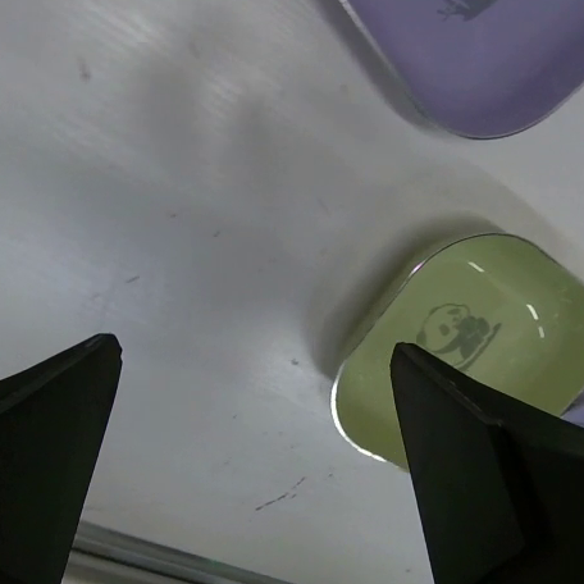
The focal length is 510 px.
Should the gripper move right or left so that it ends up farther from the green plate at (x=487, y=304)?
=> left
gripper needs to avoid the lavender plate at (x=487, y=54) — move left or right?
=> left
In the image, should the green plate at (x=487, y=304) move up or down to reach the lavender plate at (x=487, y=54)?
=> up
